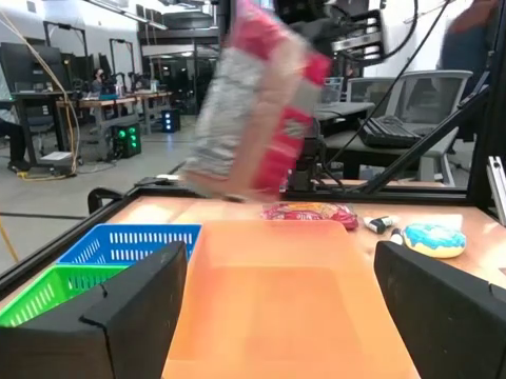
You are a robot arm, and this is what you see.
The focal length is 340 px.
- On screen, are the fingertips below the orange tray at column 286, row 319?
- no
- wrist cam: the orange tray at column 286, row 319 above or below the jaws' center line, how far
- down 20.4 centimeters
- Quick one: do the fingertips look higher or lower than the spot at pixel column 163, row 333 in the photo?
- higher
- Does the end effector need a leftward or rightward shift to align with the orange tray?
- right
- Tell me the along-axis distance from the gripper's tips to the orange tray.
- around 20.9 centimeters
